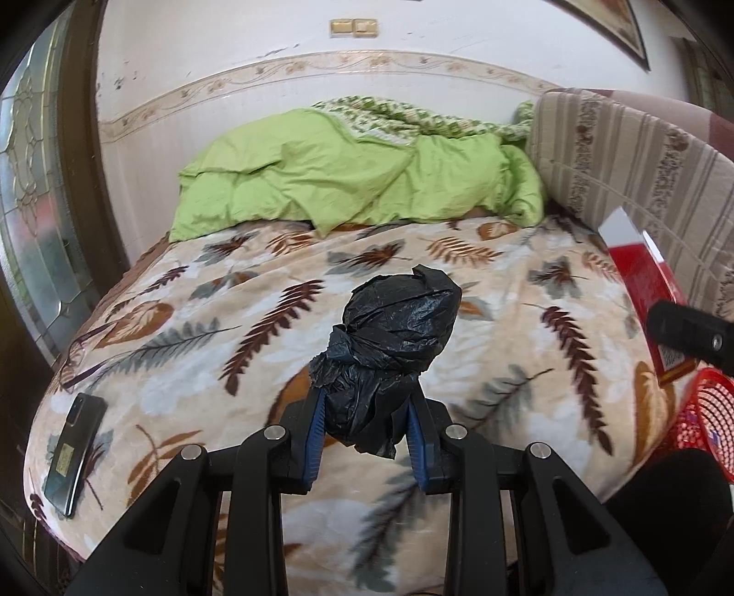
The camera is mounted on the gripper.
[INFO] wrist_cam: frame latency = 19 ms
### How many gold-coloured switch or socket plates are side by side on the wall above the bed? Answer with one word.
Two

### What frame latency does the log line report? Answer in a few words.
19 ms

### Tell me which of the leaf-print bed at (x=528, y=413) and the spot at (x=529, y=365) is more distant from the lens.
The spot at (x=529, y=365)

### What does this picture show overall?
A black gripper holds a crumpled black plastic bag over a bed with a leaf-patterned cover, with a phone on the left and a green blanket at the back.

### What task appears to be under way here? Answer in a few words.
Picking up or moving a black plastic bag

